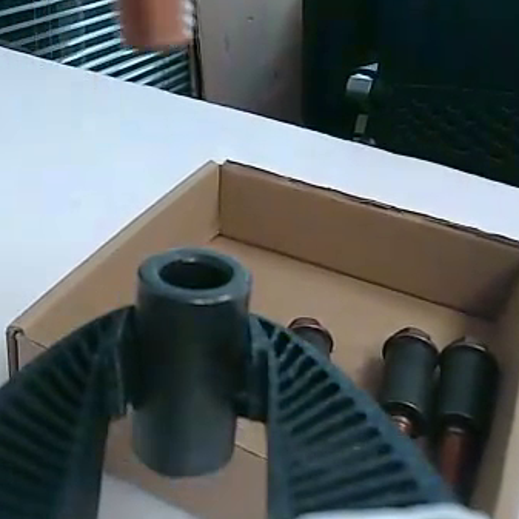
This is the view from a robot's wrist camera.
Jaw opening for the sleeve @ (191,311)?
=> 1.9 cm
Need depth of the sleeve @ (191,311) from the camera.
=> 11.2 cm
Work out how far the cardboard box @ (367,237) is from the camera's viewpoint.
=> 31.4 cm
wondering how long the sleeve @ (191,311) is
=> 4.1 cm
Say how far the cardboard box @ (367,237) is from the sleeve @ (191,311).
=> 21.6 cm
